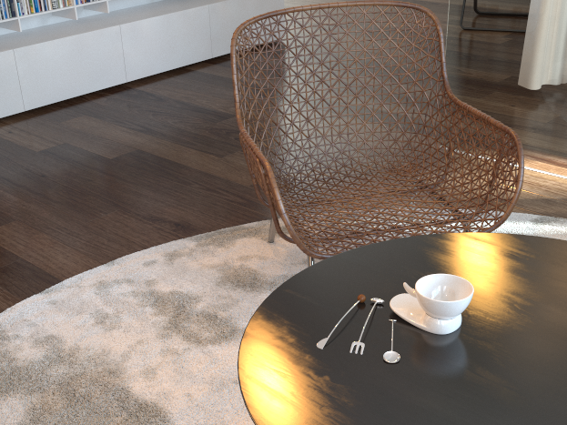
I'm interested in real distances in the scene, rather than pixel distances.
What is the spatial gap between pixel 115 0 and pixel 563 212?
9.67ft

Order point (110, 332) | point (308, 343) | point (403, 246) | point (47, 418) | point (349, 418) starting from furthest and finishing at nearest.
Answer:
point (110, 332)
point (47, 418)
point (403, 246)
point (308, 343)
point (349, 418)

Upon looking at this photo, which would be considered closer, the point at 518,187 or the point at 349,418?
the point at 349,418

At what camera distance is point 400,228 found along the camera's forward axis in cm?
228

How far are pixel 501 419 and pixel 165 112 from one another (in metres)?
3.15

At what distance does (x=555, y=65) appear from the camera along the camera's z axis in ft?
9.79

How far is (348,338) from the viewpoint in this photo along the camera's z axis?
4.21 ft

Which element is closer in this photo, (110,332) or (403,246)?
(403,246)

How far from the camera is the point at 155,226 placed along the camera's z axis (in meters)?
2.81

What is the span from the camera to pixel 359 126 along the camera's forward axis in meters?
3.71

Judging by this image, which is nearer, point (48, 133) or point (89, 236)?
point (89, 236)

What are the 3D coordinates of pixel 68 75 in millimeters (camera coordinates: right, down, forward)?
(-1104, -702, 4166)

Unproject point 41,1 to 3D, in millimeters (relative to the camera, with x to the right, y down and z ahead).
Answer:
(-1222, -1060, 4120)

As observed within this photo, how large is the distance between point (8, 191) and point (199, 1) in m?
2.16

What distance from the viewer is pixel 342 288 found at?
1.43 metres

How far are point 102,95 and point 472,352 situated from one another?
344cm

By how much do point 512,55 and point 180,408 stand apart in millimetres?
1939

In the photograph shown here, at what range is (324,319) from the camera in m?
1.33

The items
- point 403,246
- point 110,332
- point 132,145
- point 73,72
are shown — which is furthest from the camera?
point 73,72

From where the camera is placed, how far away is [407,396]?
1.14 metres

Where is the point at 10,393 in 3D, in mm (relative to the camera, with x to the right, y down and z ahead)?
(-673, 445, 1926)

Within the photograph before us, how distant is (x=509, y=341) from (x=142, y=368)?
1052mm

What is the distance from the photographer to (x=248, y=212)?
2.89m
